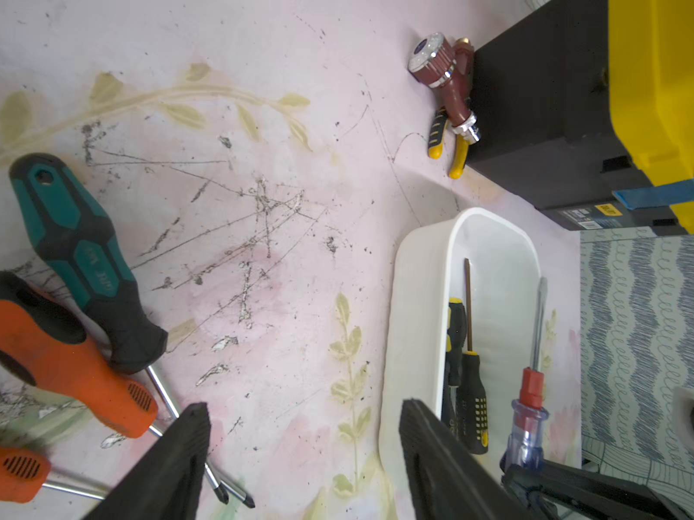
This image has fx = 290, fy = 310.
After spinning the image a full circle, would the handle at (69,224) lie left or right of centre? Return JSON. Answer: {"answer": "left"}
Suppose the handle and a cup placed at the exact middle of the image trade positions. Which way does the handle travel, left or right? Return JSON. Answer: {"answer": "right"}
